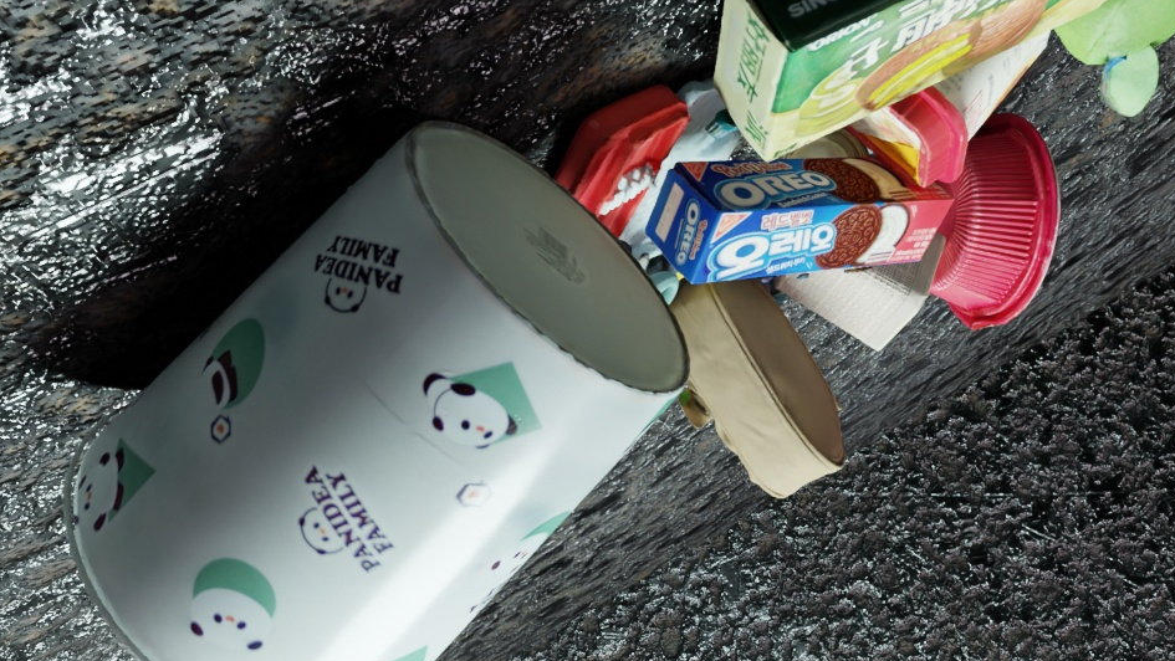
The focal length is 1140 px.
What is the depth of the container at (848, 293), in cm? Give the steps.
Endpoints: (776, 288), (944, 243)
True span ≈ 15.0 cm
Span in the image = √((944 - 776)² + (288 - 243)²) = 174 px
Distance from the camera = focal length · true span / span in the image = 1140 · 15.0 / 174 = 98.3 cm
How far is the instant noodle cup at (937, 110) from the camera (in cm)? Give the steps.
Endpoints: (850, 128), (1049, 35)
True span ≈ 13.8 cm
Span in the image = √((1049 - 850)² + (128 - 35)²) = 220 px
Distance from the camera = focal length · true span / span in the image = 1140 · 13.8 / 220 = 71.5 cm
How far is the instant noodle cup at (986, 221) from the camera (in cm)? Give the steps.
Endpoints: (1030, 122), (968, 327)
True span ≈ 19.0 cm
Span in the image = √((1030 - 968)² + (327 - 122)²) = 214 px
Distance from the camera = focal length · true span / span in the image = 1140 · 19.0 / 214 = 101.2 cm
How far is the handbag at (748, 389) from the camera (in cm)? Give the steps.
Endpoints: (682, 285), (795, 492)
True span ≈ 20.1 cm
Span in the image = √((795 - 682)² + (492 - 285)²) = 236 px
Distance from the camera = focal length · true span / span in the image = 1140 · 20.1 / 236 = 97.1 cm
